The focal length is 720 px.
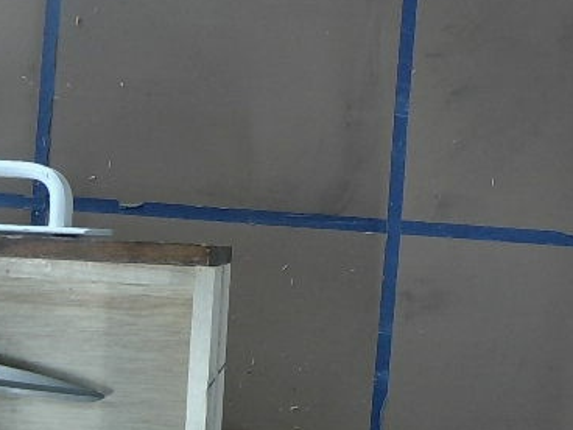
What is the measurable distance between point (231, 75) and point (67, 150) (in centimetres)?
12.3

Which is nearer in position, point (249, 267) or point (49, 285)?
point (49, 285)

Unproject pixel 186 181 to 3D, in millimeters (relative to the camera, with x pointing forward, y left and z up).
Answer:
(502, 69, 23)

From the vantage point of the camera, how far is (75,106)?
0.50 meters

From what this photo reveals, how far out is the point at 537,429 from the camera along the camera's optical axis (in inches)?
19.48

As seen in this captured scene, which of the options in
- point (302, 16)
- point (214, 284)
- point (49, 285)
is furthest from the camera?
point (302, 16)

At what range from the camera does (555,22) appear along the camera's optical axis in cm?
48.6

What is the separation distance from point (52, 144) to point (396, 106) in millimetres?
237

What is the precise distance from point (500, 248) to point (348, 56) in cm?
16.9

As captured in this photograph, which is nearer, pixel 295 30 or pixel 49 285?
pixel 49 285

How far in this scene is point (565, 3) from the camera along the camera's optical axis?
486 millimetres

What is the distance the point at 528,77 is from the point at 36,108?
0.34 meters

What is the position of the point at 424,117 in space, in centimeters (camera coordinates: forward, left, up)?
(49.3, -9.5, 6.7)

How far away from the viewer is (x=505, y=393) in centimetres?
49.5

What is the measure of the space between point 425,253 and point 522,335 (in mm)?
89

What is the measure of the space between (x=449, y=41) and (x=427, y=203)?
11.2cm

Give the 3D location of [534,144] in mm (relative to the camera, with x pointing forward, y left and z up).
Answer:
(490, -171, 49)

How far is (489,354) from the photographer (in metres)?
0.49

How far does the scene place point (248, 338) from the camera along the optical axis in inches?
19.79

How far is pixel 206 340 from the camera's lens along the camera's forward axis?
33.3cm

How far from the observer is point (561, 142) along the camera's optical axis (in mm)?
489

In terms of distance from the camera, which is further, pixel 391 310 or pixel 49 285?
pixel 391 310

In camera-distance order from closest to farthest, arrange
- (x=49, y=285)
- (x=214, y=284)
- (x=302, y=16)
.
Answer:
(x=214, y=284)
(x=49, y=285)
(x=302, y=16)
